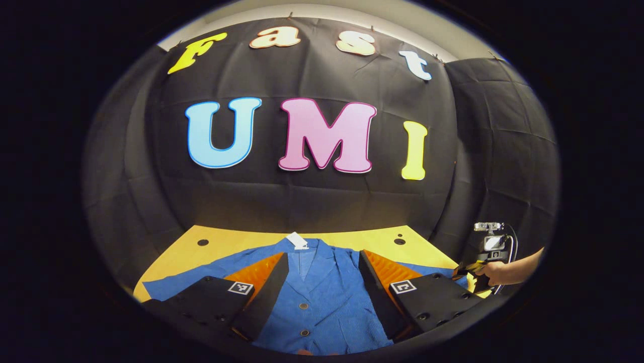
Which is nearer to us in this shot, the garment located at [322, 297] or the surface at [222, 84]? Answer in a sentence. Comparing how far the garment located at [322, 297] and the surface at [222, 84] are from the camera, the nearer is the garment located at [322, 297].
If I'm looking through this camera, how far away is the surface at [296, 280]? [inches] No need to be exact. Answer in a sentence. The depth of the surface at [296, 280] is 15 inches.
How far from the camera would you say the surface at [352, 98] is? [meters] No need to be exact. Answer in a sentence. The camera sees the surface at [352, 98] at a depth of 0.57 meters.
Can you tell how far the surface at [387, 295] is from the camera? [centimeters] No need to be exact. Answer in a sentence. Seen from the camera, the surface at [387, 295] lies at a depth of 7 centimeters.
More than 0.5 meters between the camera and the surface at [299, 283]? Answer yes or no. no
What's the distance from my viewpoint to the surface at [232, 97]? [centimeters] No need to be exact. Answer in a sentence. From the lens, the surface at [232, 97] is about 50 centimeters away.
